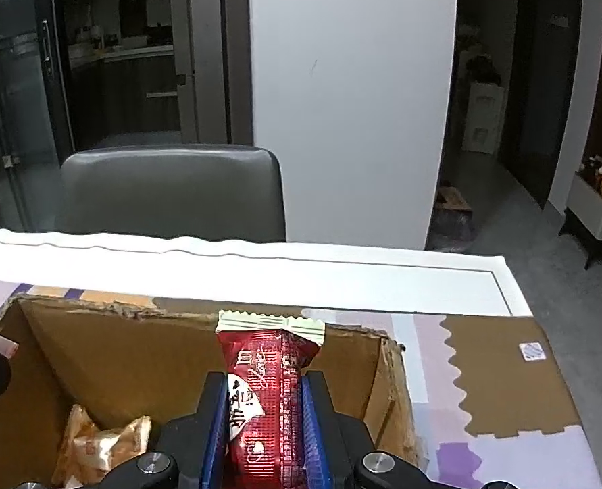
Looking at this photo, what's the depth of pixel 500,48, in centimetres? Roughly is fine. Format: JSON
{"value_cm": 282}
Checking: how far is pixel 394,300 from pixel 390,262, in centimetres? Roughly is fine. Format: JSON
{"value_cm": 8}
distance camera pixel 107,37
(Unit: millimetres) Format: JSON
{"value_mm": 3060}
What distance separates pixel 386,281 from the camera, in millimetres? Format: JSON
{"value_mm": 497}
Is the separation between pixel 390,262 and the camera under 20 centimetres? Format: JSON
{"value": false}
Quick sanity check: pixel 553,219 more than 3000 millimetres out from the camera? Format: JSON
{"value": false}
